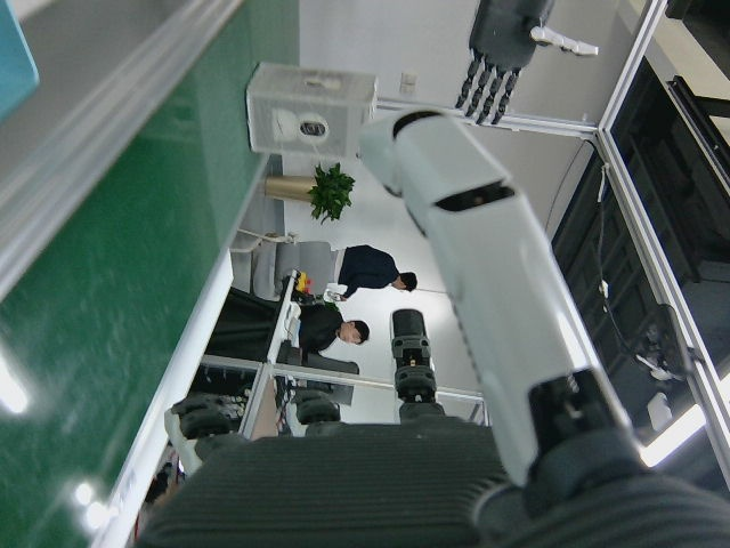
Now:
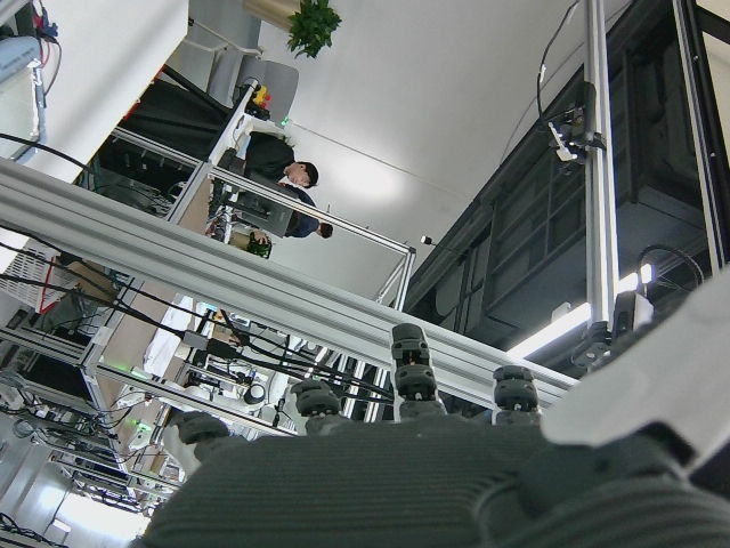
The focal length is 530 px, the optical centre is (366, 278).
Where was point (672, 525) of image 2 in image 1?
on the gripper
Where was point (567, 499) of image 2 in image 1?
on the gripper
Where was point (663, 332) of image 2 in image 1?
moved
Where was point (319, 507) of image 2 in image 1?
on the gripper
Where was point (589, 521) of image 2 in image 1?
on the gripper
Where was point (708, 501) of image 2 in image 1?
on the gripper
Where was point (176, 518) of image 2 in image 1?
on the gripper
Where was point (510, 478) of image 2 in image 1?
on the gripper
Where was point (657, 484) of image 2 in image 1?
on the gripper
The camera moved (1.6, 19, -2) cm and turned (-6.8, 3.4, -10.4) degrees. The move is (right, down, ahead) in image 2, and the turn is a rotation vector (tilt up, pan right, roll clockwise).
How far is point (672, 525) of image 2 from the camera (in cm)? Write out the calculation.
In image 1: it moves with the camera, so can't triangulate
Depth ≈ 6.9 cm
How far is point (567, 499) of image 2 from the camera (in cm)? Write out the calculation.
In image 1: it moves with the camera, so can't triangulate
Depth ≈ 7.7 cm
